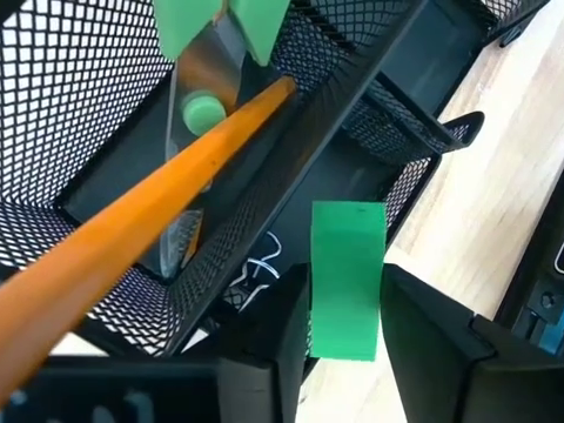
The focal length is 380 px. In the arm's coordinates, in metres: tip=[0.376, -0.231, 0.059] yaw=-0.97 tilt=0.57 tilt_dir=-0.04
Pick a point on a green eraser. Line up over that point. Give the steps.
Green eraser: at (343, 304)
Spot straight below the gripper: (333, 281)
Gap right in the image ≈ 0.000 m
Gap up in the image ≈ -0.006 m
Image right, in the arm's axes = (cos(yaw), sin(yaw)) = (cos(-0.97), sin(-0.97)) = (0.565, -0.825)
Image up, in the arm's axes = (-sin(yaw), cos(yaw)) = (0.825, 0.565)
Move = gap right × image right + gap up × image up = 0.000 × (0.565, -0.825) + (-0.006) × (0.825, 0.565) = (-0.005, -0.003) m
New position = tip + move = (0.376, -0.231) + (-0.005, -0.003) = (0.371, -0.234) m
Distance to move = √((-0.005)² + (-0.003)²) = 0.006 m
Already lined up (within 0.02 m)? 0.006 < 0.02, so yes
